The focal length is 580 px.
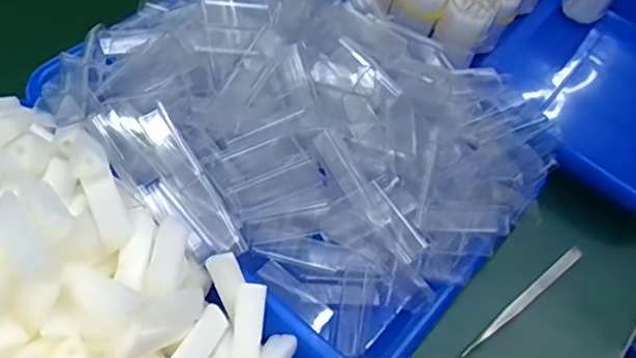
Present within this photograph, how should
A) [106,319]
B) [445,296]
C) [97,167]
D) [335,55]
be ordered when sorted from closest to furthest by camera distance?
[106,319] < [97,167] < [445,296] < [335,55]

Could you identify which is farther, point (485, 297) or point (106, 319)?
point (485, 297)

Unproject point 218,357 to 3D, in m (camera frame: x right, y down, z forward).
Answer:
(-0.057, 0.102, 0.316)

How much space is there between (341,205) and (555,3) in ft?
1.308

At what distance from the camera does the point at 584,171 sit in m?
0.481

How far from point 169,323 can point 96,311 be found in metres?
0.042

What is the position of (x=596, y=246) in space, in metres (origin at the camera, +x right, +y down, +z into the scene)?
(0.210, 0.055, 0.477)

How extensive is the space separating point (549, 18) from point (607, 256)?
27.6 cm

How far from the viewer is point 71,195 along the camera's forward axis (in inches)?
12.17

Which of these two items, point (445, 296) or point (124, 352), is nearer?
point (124, 352)

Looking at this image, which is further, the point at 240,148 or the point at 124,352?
the point at 240,148

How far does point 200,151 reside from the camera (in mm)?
381

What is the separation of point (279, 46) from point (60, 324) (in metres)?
0.245

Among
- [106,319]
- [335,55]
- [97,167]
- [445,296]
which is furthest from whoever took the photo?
[335,55]

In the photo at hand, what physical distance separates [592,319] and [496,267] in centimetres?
8.9

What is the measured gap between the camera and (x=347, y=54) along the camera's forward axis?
0.411 m

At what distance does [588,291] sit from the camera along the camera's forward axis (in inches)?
18.40

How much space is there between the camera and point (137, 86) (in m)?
0.413

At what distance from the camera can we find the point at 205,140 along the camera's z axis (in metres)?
0.382

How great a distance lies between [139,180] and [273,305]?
0.372 feet

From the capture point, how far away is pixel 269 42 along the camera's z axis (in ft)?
1.382

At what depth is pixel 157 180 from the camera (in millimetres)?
348

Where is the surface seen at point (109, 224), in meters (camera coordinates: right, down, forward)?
(-0.110, 0.024, 0.292)
